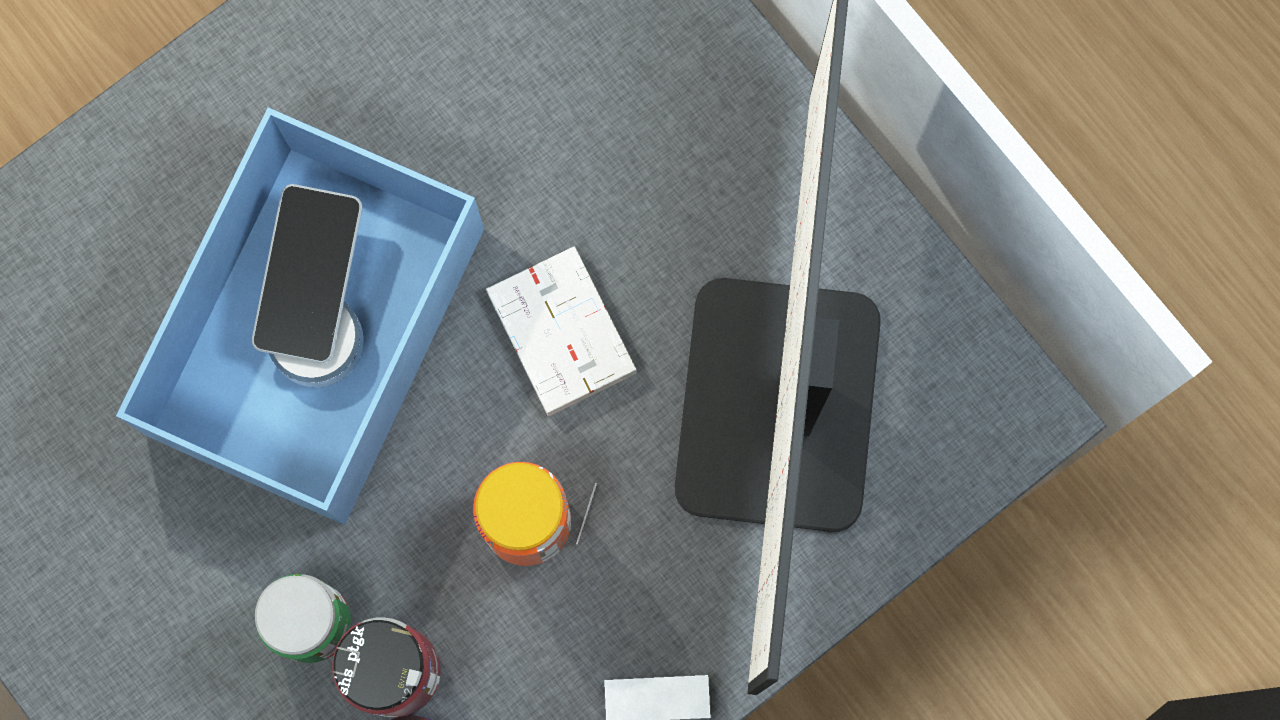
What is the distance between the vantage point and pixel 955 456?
208.9 centimetres

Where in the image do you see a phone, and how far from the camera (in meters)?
[307,273], 2.061 meters

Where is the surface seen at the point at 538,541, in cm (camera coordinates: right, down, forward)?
(-8.6, 15.3, 194.9)

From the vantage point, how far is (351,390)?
2.10 m

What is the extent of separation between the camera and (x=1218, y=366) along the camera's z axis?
2781 millimetres

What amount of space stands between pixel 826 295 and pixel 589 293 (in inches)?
8.52

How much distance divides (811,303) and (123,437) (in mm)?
736

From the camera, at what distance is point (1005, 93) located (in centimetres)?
284.1

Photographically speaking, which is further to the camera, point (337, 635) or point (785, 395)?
point (337, 635)

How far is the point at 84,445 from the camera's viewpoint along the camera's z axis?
2094 mm

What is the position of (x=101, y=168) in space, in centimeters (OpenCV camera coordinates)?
(-49.9, -17.8, 213.9)

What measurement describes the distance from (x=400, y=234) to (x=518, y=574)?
0.33 metres

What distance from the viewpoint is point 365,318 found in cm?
211.0

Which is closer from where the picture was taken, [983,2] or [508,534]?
[508,534]

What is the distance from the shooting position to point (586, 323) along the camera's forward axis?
6.851 feet

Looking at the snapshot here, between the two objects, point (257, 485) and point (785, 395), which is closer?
point (785, 395)

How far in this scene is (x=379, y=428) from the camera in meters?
2.04

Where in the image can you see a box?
(561, 331)

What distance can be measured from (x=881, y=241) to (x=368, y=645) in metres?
0.60
